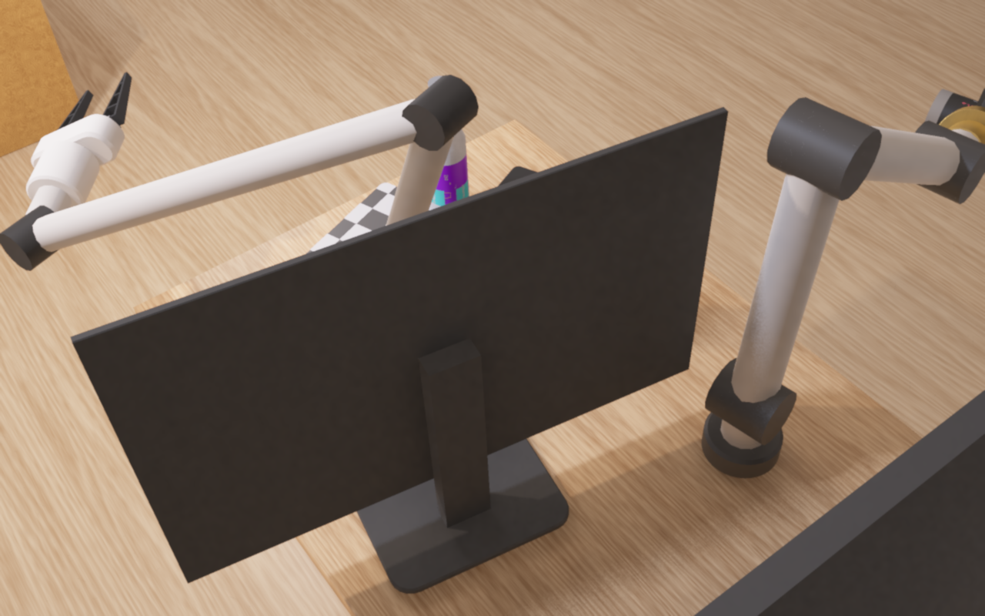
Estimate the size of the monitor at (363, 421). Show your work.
Real size ≈ 60.9 cm
Edges: (147, 498), (698, 304)
Apparent size = √((698 - 147)² + (498 - 304)²) = 584 px
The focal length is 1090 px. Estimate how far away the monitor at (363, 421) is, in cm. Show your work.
Distance from the camera = focal length · real size / apparent size = 1090 · 60.9 / 584 = 113.7 cm
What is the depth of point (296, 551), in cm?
200.8
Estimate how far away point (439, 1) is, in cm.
326.9
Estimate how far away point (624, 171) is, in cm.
100.8
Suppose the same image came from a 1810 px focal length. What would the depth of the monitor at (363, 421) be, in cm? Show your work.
Distance from the camera = focal length · real size / apparent size = 1810 · 60.9 / 584 = 188.7 cm
